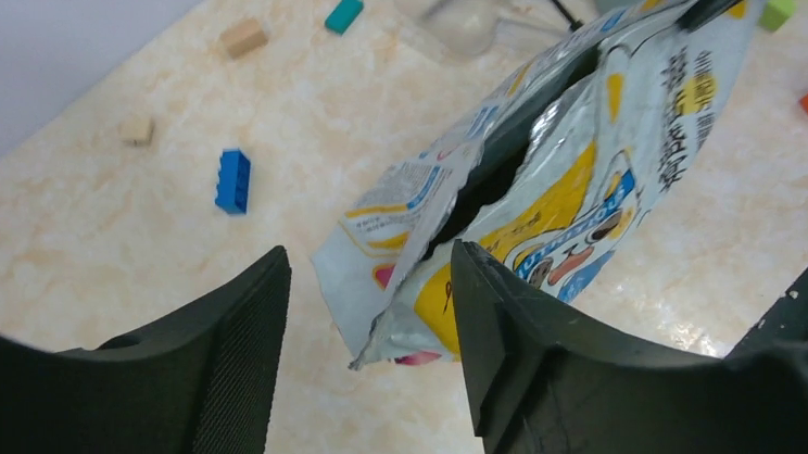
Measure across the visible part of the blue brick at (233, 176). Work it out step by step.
Actual span ≈ 6.8 cm
Edge pixels: (230, 213), (236, 149)
Span in pixels = sqrt((236 - 230)^2 + (213 - 149)^2) = 64 px
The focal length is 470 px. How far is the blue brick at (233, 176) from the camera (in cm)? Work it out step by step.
Depth = focal length * actual span / span in pixels = 470 * 6.8 / 64 = 49.9 cm
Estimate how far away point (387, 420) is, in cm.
41.4
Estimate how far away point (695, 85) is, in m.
0.26
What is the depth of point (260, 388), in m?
0.10
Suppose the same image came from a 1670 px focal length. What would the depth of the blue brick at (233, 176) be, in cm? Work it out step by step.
Depth = focal length * actual span / span in pixels = 1670 * 6.8 / 64 = 177.4 cm
